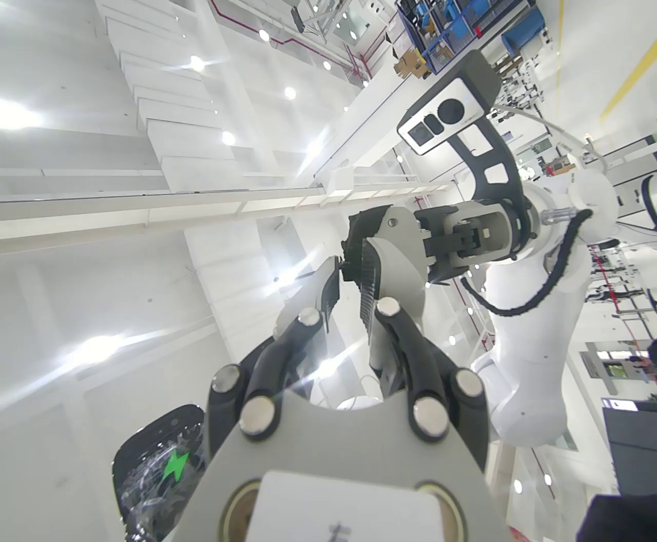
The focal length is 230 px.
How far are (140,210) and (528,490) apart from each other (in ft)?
32.380

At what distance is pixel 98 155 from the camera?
3567 millimetres

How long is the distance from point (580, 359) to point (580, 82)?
6974 millimetres

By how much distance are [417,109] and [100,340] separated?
5.243 meters

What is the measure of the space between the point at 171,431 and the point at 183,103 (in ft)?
16.948

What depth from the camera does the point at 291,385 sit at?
0.242 ft

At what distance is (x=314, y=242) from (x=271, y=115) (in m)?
3.224

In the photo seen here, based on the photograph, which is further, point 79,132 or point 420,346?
point 79,132

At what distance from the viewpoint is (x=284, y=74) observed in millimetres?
5638

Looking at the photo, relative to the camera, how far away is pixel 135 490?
0.378 meters

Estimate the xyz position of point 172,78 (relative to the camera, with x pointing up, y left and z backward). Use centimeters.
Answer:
(294.9, 295.4, -385.0)

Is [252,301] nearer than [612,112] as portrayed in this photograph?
No

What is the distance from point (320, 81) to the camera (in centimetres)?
613.0

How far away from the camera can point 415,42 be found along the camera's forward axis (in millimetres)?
3882

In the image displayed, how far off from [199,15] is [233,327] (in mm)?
6135

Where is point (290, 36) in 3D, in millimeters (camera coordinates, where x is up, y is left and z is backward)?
(5440, 1442, -5741)

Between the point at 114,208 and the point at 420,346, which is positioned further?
the point at 114,208

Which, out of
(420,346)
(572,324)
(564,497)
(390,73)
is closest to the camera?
(420,346)

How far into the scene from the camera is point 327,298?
11.0 cm

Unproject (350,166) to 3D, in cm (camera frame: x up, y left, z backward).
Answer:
(225.9, -6.7, -590.0)

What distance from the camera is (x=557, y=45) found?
10.826 ft

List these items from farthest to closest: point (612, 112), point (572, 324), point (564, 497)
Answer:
point (564, 497)
point (612, 112)
point (572, 324)

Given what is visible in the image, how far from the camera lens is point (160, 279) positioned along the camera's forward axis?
4.070m
